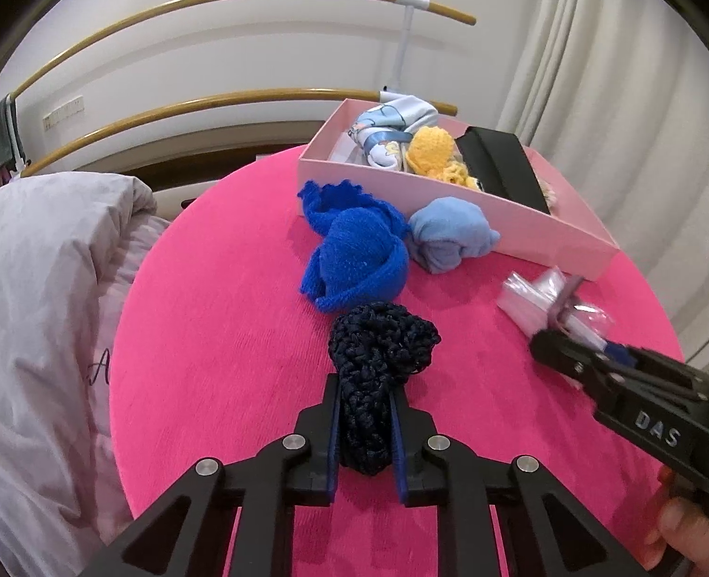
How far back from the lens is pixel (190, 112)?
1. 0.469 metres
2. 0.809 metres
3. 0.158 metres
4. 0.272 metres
2
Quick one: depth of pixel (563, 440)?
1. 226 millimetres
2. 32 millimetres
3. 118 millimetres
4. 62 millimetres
3
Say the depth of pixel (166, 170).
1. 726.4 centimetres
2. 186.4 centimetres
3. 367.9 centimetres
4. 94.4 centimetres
4
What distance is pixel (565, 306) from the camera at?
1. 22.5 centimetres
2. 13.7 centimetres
2
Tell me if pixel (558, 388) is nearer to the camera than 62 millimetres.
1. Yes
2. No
2
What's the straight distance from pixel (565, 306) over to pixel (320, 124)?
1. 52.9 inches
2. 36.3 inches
1
